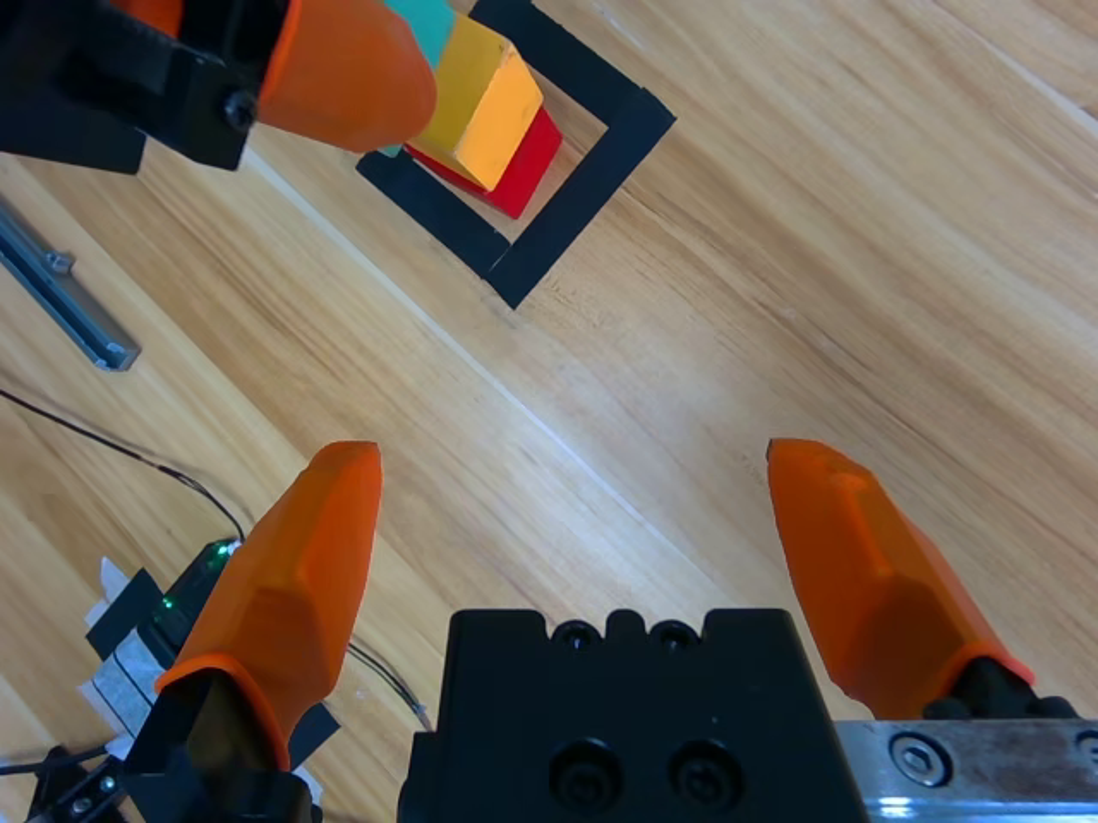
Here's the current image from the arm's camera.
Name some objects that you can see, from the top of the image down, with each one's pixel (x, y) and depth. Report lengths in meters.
- yellow block: [488, 100], 0.210 m
- black square frame: [635, 120], 0.275 m
- red block: [532, 158], 0.262 m
- metal rail: [47, 273], 0.334 m
- metal rail: [953, 770], 0.070 m

